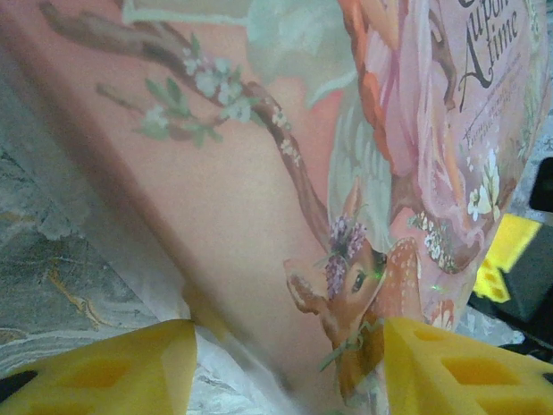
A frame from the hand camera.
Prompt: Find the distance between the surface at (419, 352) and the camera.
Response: Approx. 7.0 centimetres.

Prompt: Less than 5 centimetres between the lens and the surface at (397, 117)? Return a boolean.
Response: False

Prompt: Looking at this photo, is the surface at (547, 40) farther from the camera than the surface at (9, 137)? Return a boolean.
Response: True

